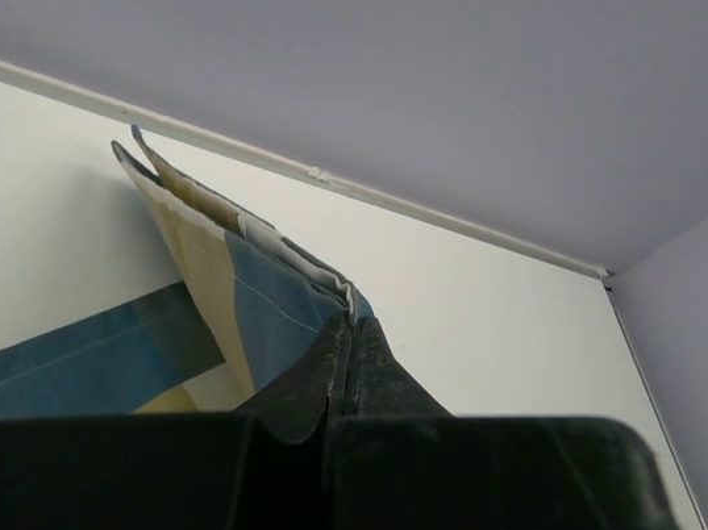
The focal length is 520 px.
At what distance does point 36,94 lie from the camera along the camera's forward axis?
46.9 centimetres

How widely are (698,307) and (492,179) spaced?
0.37 meters

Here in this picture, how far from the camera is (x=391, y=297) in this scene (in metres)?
0.55

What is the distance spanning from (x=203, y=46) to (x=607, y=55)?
39.8cm

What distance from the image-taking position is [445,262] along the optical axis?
62.5cm

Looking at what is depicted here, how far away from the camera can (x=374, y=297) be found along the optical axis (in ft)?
1.74

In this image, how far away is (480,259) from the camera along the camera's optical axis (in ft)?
2.19

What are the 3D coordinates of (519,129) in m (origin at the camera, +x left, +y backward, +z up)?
(-0.190, -0.583, 0.155)

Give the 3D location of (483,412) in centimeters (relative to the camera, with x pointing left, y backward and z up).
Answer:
(-13.2, -51.8, -15.1)

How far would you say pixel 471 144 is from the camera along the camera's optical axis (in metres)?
0.60

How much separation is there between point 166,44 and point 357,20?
6.93 inches

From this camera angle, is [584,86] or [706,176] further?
[706,176]

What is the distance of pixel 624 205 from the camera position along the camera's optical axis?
0.70 metres

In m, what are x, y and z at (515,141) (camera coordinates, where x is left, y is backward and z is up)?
(-0.190, -0.598, 0.145)

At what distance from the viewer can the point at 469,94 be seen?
540 millimetres

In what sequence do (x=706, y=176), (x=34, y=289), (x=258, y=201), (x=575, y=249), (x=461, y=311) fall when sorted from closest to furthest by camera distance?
1. (x=34, y=289)
2. (x=258, y=201)
3. (x=461, y=311)
4. (x=706, y=176)
5. (x=575, y=249)

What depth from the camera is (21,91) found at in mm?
462

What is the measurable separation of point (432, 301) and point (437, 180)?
0.16 m

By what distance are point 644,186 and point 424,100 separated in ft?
1.14

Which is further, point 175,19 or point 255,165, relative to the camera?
point 255,165

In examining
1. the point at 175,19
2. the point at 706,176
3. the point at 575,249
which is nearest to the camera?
the point at 175,19

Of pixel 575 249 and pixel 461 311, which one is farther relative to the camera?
pixel 575 249

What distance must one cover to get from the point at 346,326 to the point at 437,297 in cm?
45.8
